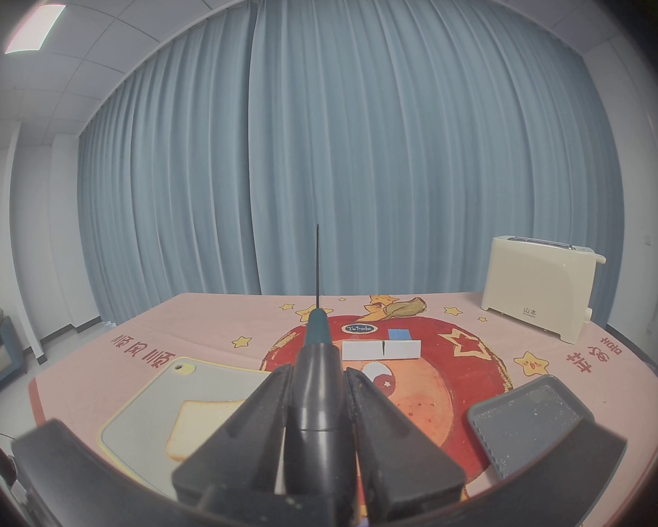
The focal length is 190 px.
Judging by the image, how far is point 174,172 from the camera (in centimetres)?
99.3

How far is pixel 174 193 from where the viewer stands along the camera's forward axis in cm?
102.5

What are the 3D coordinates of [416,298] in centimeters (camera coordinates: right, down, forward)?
(21.9, 8.5, 45.0)

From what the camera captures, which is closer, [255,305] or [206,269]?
[255,305]

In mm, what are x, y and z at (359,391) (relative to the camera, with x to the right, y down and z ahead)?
(12, 50, 66)

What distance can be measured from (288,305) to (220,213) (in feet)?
2.783

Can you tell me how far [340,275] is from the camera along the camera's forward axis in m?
0.997

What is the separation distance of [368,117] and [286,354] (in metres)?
1.020

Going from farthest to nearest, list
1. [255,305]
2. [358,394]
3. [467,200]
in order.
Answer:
[467,200]
[255,305]
[358,394]

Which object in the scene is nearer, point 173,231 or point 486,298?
point 486,298

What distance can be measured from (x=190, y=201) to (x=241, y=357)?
1.176 metres

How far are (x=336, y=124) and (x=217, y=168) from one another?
697mm

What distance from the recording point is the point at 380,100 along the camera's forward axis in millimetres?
763

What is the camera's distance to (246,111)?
2.817 ft

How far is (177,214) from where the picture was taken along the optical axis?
1066 mm

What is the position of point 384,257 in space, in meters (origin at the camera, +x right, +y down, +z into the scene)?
(0.274, -0.032, 0.939)

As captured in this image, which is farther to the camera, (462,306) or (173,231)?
(173,231)

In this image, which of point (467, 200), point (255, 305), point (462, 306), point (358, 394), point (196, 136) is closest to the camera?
point (358, 394)

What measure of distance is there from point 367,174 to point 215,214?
86.2cm

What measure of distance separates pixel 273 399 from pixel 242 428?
0.016m

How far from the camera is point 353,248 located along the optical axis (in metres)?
0.957

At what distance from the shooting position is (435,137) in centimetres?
77.7

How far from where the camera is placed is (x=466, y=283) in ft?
3.044
